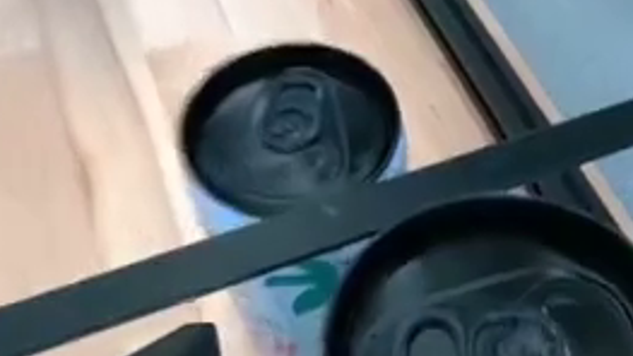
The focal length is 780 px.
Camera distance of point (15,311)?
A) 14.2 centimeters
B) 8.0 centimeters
A) 14.2 centimeters
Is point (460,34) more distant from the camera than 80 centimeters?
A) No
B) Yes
A) No
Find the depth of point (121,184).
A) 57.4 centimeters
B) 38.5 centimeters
B) 38.5 centimeters
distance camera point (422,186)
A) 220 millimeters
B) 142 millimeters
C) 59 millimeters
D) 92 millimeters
B) 142 millimeters
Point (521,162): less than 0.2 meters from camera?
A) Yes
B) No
A) Yes
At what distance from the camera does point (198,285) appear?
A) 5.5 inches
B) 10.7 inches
A) 5.5 inches
